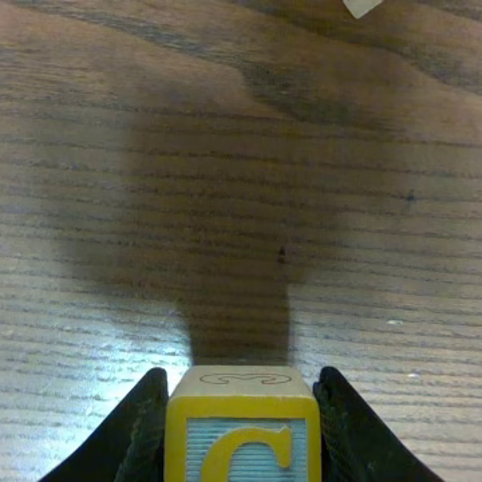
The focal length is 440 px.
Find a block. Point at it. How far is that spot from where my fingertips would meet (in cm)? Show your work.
Where the fingertips would meet: at (230, 395), depth ~ 9.5 cm
Block: at (241, 413), depth ~ 7.3 cm
Ahead = object depth - fingertip depth = 7.3 - 9.5 = -2.2 cm
Right of the fingertips ~ 0.2 cm
Down from the fingertips ~ -0.5 cm
Straight-line distance = sqrt(ahead**2 + right**2 + down**2) = sqrt((-2.2)**2 + 0.2**2 + (-0.5)**2) = 2.3 cm
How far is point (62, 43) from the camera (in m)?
0.106
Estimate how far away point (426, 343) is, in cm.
12.6
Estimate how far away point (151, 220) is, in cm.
11.5
